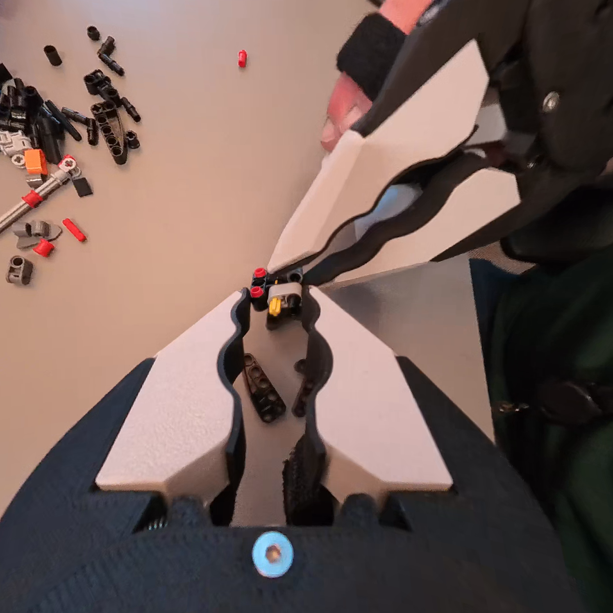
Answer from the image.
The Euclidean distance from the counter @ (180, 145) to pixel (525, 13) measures 7 in.
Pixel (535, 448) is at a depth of 9 in.
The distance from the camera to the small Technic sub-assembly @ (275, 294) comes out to 6 in.
